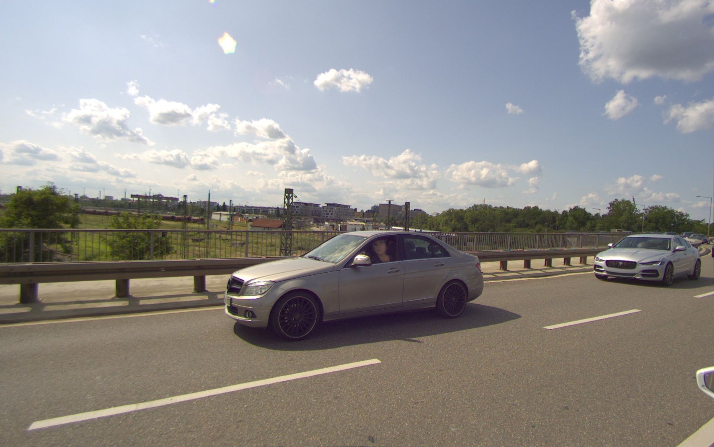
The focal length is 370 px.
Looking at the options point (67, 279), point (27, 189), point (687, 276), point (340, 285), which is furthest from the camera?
point (27, 189)

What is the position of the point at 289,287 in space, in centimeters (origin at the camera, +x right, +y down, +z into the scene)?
(-94, 79, 495)

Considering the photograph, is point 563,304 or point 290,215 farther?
point 290,215

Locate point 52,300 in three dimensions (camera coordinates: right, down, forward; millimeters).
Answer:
(-5221, 1217, 6232)

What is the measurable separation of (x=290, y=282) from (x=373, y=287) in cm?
121

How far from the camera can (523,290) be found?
8.66 m

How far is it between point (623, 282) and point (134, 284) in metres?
12.2

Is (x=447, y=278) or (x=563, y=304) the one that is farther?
(x=563, y=304)

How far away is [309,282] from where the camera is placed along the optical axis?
16.1 feet

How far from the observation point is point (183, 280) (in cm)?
822

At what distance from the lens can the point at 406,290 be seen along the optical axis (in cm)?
570

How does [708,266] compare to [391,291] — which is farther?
[708,266]

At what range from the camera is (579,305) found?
23.3ft

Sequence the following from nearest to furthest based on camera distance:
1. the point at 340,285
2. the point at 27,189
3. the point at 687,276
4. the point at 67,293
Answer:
the point at 340,285 → the point at 67,293 → the point at 687,276 → the point at 27,189

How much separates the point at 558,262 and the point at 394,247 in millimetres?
10583

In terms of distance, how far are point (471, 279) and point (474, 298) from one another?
0.38 m

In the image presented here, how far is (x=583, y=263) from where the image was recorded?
556 inches

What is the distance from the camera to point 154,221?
22.5 metres

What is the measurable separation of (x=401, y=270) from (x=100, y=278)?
524cm

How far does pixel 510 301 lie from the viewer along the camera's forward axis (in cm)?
742

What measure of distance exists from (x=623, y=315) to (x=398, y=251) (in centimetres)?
405

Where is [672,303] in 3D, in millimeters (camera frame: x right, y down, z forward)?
(6390, 1504, 7481)

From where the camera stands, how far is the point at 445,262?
6.11 m
